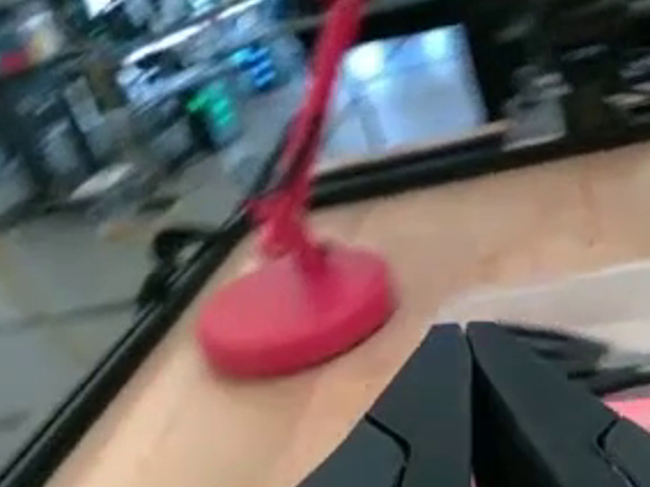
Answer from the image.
Query: I wonder if the point at (171, 348) is further away from the camera than the point at (389, 343). (yes/no)
Result: Yes.
Query: distance the point at (607, 393) and the point at (563, 272)
Answer in a sentence.
Result: The actual distance between the point at (607, 393) and the point at (563, 272) is close to 0.153 m.
Query: Camera distance of the point at (607, 393)? Answer in a sentence.
Result: The z-distance from the camera to the point at (607, 393) is 0.363 m.
Query: The point at (297, 203) and the point at (56, 364): which is further from the camera? Answer in a sentence.
Result: Between the point at (297, 203) and the point at (56, 364), the one lying at greater depth is the point at (56, 364).
Query: Estimate the camera's range to the point at (579, 214). Answer in a sentence.
Result: The point at (579, 214) sits 0.577 m from the camera.
